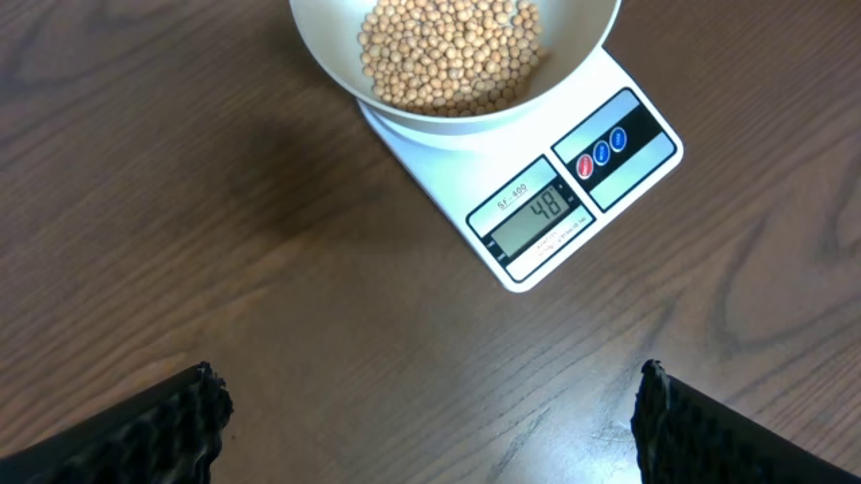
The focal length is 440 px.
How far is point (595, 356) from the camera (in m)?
0.29
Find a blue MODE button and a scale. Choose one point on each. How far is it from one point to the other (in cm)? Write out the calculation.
Blue MODE button: at (616, 135), depth: about 28.9 cm
Scale: at (530, 182), depth: about 28.6 cm
Gap in the image plane: about 6.6 cm
Depth gap = 28.9 - 28.6 = 0.3 cm
Straight-line distance = sqrt(gap in the image plane^2 + depth gap^2) = sqrt(6.6^2 + 0.3^2) = 6.6 cm
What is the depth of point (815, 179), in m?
0.30
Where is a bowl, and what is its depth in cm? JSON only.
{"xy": [579, 34], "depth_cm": 23.2}
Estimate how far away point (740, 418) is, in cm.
7.3
